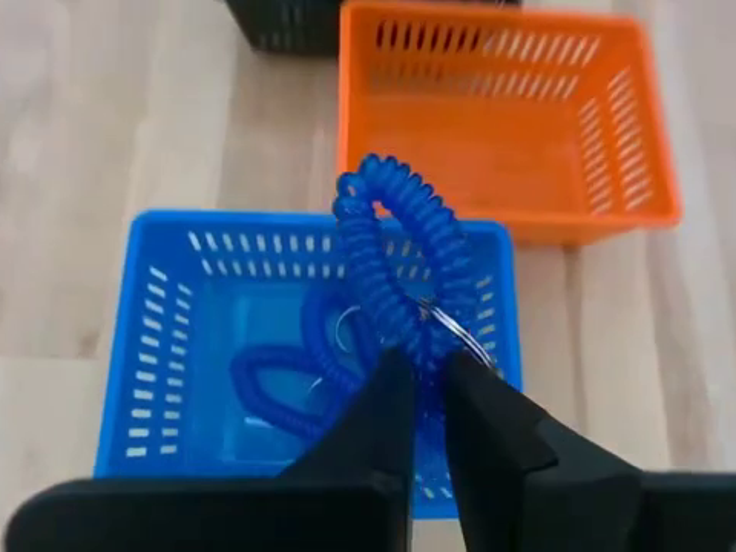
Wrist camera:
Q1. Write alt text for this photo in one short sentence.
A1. A black gripper holds a blue spiral coil with a metal ring above a blue plastic basket, with an orange basket behind it.

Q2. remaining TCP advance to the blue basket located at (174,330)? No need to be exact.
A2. 10 cm.

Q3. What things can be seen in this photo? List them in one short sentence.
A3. There are blue spiral coils with metal rings, a blue basket, an orange basket, part of a black container, a wooden surface and black gripper fingers.

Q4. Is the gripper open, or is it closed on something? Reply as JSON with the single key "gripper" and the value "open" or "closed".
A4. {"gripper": "closed"}

